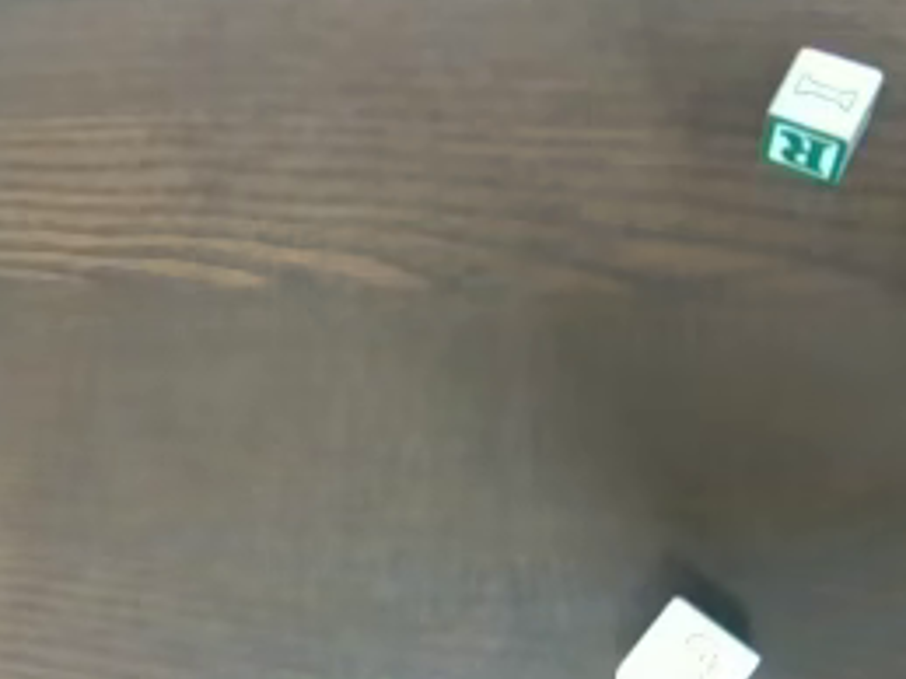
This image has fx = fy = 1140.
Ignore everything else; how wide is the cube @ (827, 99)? ~1.2 inches
